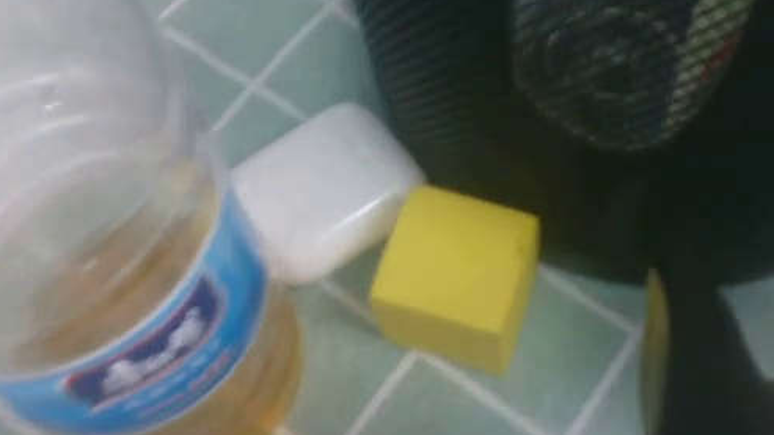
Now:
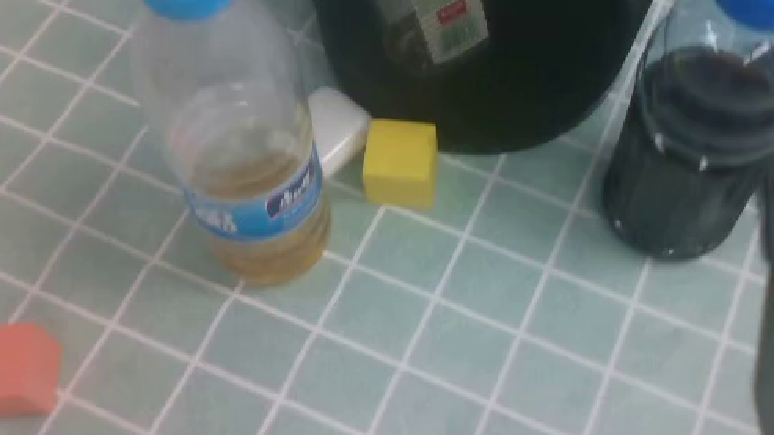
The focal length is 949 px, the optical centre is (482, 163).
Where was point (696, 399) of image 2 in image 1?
out of view
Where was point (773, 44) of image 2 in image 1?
out of view
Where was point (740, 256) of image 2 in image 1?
out of view
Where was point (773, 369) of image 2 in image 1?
on the gripper
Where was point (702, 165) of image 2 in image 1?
out of view
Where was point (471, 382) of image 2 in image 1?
out of view
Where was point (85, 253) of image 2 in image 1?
hidden
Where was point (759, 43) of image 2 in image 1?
out of view
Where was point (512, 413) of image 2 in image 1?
out of view
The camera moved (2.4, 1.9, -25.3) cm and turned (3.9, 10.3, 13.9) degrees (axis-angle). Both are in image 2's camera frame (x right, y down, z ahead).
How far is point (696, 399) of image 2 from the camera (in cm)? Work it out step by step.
Same point in image 1: out of view, so can't triangulate
Depth ≈ 51.8 cm
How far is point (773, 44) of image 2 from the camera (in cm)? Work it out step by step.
Same point in image 1: out of view, so can't triangulate
Depth ≈ 38.7 cm
